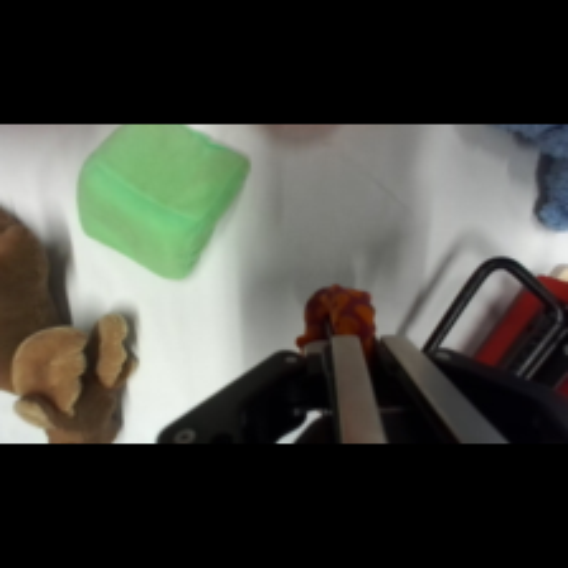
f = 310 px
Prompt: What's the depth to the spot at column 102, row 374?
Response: 232 millimeters

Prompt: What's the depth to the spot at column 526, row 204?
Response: 226 millimeters

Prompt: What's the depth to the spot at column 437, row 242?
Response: 233 millimeters

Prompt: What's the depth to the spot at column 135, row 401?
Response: 263 millimeters

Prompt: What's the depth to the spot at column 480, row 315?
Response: 248 millimeters

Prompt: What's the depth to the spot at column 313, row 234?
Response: 229 millimeters

